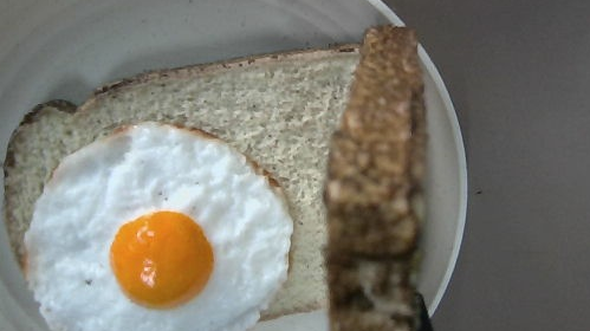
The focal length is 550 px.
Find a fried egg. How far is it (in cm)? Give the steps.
Location: (157, 238)
Endpoints: (50, 179), (258, 317)
Apparent span = sqrt((258 - 50)^2 + (317 - 179)^2) = 250 px
True span ≈ 8.8 cm
Distance = focal length * true span / apparent span = 550 * 8.8 / 250 = 19.4 cm
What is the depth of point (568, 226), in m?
0.257
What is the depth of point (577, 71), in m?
0.239
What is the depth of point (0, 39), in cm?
17.4
